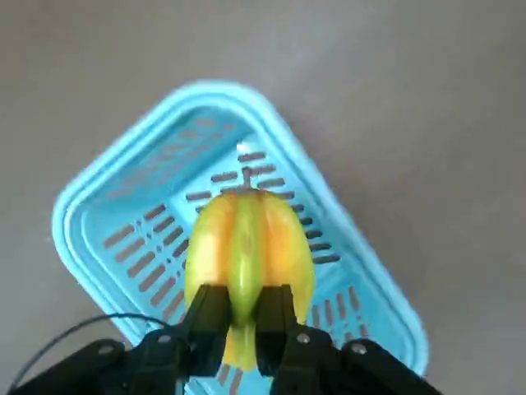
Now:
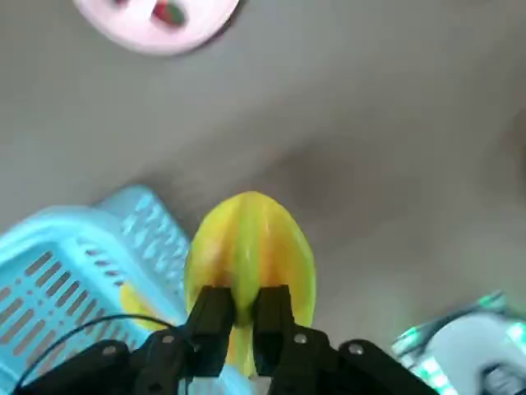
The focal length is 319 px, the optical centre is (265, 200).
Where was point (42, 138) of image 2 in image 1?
[158, 86]
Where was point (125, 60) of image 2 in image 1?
out of view
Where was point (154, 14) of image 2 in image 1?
out of view
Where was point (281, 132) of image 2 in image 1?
[407, 43]
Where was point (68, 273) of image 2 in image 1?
[180, 229]
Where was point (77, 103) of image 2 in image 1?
[192, 43]
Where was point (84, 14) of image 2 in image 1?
out of view
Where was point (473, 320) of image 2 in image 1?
out of view
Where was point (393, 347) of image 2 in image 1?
out of view
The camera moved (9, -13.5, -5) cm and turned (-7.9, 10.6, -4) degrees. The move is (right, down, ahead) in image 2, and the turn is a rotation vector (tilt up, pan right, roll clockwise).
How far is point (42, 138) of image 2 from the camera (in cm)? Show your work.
In image 1: (158, 86)
Lens distortion: small
Without the rotation = (158, 86) rotated by (7.9, -10.6, 4) degrees = (88, 10)
Parallax in y = 10 − 138 = -128 px
Pixels from centre = 10 − 200 = -190 px
Depth = (focal length × move down − pixels from centre × move ahead) ÷ parallax = (319 × (-13.5) − (-190) × (-5)) ÷ (-128) = (-4306.5 − 950) ÷ (-128) = -5256.5 ÷ (-128) = 41.1 cm
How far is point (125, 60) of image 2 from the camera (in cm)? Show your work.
In image 1: out of view, so can't triangulate
Depth by eye ≈ 37.6 cm
